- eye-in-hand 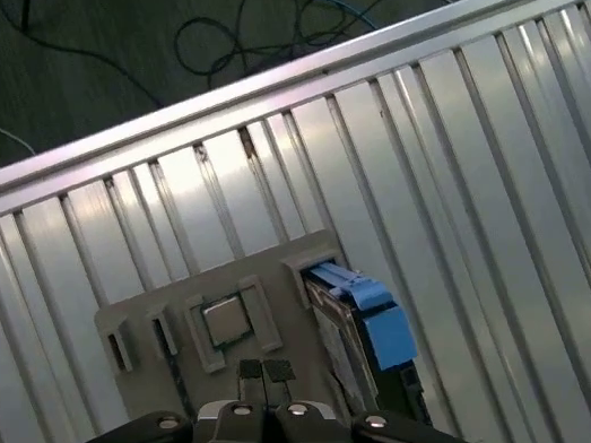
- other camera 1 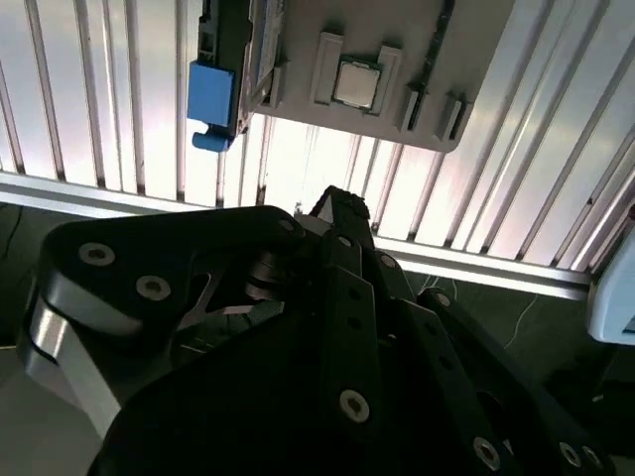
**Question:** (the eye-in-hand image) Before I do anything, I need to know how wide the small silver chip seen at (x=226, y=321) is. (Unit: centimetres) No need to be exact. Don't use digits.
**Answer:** three centimetres

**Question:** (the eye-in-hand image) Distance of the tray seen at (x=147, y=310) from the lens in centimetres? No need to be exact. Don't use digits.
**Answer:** thirty-six centimetres

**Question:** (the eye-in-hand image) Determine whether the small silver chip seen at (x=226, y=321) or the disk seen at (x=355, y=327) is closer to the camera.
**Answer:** the disk

